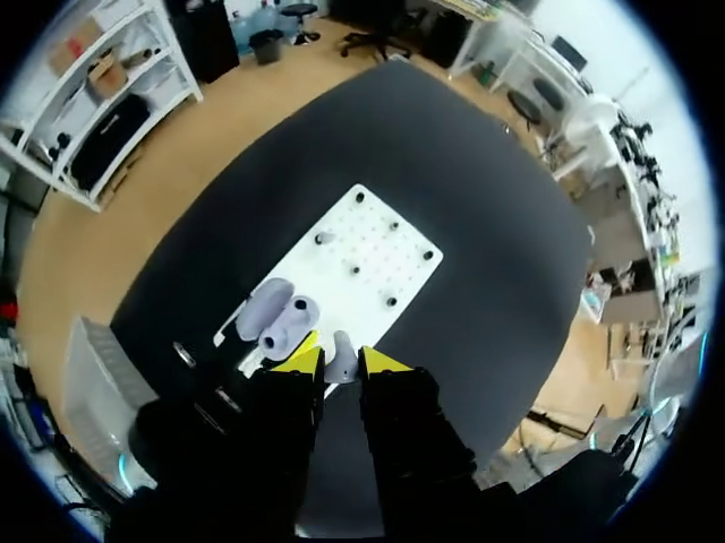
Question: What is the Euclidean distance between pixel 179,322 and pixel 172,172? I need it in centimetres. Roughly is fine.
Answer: As the crow flies, pixel 179,322 to pixel 172,172 is 137 centimetres.

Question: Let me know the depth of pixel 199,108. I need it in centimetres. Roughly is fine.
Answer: Pixel 199,108 sits 123 centimetres from the camera.

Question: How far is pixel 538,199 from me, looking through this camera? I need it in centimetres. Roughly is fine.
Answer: The depth of pixel 538,199 is 37 centimetres.

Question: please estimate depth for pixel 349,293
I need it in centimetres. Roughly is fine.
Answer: The depth of pixel 349,293 is 30 centimetres.

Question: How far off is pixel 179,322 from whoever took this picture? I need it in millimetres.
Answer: Along the camera's viewing axis, pixel 179,322 is 279 millimetres out.

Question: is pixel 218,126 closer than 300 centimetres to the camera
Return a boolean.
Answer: True

